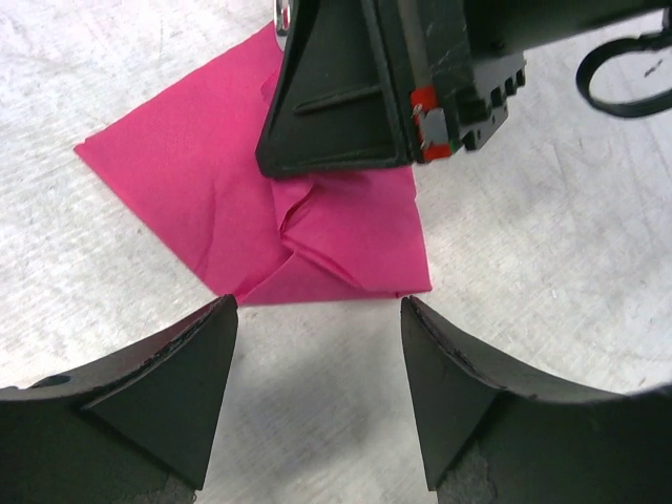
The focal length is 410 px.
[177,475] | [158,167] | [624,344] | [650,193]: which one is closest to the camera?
[177,475]

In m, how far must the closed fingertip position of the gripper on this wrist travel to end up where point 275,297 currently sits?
0.050

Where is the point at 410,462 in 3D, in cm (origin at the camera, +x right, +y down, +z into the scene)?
(3.5, 9.5, 18.9)

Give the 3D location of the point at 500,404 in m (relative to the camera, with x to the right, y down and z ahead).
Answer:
(0.025, 0.022, 0.061)

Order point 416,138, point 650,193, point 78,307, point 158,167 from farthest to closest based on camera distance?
point 650,193 → point 158,167 → point 78,307 → point 416,138

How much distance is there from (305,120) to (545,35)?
8.1cm

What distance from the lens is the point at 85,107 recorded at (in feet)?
0.655

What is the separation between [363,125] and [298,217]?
0.218 ft

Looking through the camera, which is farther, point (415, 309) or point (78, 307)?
point (78, 307)

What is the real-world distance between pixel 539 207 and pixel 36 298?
10.26 inches

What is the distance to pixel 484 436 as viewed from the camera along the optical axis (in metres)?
0.068

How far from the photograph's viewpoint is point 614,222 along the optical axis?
25.0cm

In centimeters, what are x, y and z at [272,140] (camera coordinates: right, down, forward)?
(-2.5, -4.7, 16.7)

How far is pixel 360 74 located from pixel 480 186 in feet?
0.430

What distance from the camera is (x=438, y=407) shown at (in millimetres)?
97

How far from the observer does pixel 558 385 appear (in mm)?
72

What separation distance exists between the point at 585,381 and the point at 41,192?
0.937 feet

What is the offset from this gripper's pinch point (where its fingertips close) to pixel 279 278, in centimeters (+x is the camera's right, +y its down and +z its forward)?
(-2.0, -0.7, 4.5)

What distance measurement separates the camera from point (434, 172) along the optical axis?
232mm

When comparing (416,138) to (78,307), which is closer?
(416,138)

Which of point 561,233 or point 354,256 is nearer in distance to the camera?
point 354,256

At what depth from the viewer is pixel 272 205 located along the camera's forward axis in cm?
20.6

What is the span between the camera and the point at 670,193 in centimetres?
26.6

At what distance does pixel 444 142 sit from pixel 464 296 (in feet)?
0.416

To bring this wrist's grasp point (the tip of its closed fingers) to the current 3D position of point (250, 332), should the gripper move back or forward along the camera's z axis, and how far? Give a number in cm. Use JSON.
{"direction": "forward", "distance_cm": 4.0}

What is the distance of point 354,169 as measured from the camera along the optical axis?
14.0 cm

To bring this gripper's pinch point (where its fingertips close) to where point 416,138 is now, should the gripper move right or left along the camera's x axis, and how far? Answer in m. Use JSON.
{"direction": "right", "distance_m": 0.028}
